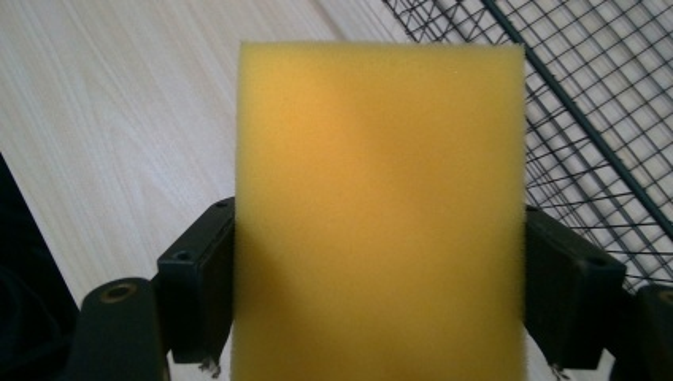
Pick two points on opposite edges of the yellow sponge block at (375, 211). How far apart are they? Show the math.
Real size ~ 6.5 cm
Edges: (237, 211), (523, 211)
Size in the image = 523 - 237 = 286 px
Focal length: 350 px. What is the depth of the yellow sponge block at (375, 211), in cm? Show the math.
Distance from the camera = focal length * real size / size in the image = 350 * 6.5 / 286 = 8.0 cm
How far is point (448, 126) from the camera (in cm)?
7.6
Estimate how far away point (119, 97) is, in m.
0.219
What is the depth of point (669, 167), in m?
0.200
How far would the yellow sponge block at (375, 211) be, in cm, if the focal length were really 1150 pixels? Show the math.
Distance from the camera = focal length * real size / size in the image = 1150 * 6.5 / 286 = 26.1 cm
